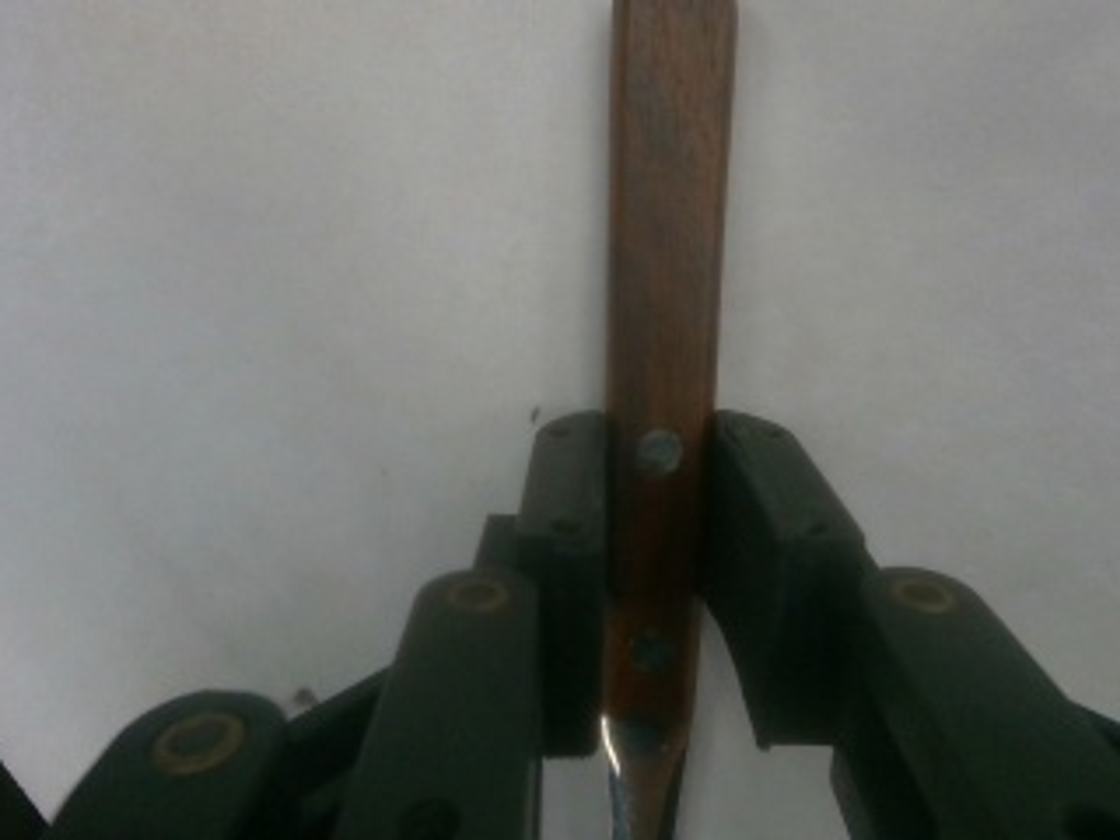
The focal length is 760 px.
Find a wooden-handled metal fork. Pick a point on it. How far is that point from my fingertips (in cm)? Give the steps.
Where the fingertips would meet: pixel (650, 465), depth ≈ 11.2 cm
Wooden-handled metal fork: pixel (673, 264), depth ≈ 8.4 cm
Forward = object depth - fingertip depth = 8.4 - 11.2 = -2.8 cm
Right of the fingertips ≈ 0.0 cm
Down from the fingertips ≈ -2.4 cm
Straight-line distance = √(forward² + right² + down²) = √((-2.8)² + 0.0² + (-2.4)²) = 3.7 cm
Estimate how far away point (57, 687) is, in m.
0.117
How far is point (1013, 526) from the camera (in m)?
0.112
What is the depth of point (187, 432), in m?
0.114
